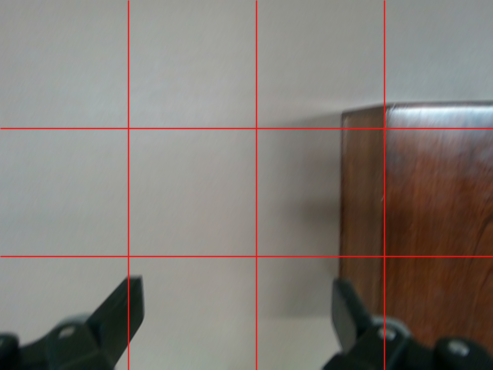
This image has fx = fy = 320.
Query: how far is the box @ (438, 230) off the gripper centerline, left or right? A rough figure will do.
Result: 24 cm right.
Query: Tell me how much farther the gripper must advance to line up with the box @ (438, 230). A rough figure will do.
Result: 24 cm.
